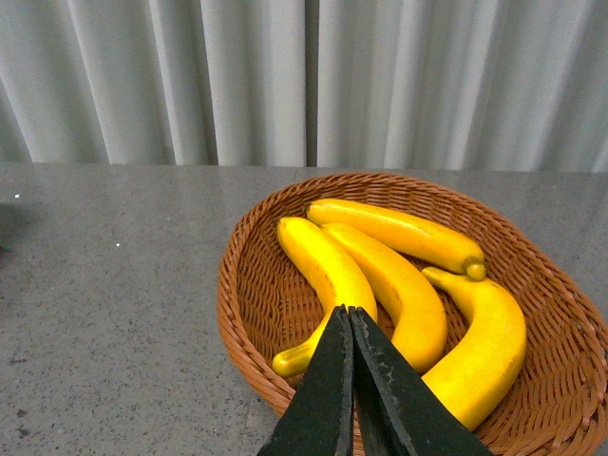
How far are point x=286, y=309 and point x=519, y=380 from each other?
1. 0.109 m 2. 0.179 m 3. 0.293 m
2.
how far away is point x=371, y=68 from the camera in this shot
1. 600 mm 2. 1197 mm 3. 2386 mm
1.
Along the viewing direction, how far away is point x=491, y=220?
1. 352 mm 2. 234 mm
1.
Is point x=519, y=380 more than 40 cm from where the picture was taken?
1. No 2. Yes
1.
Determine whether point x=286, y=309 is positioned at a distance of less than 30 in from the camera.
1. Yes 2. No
1.
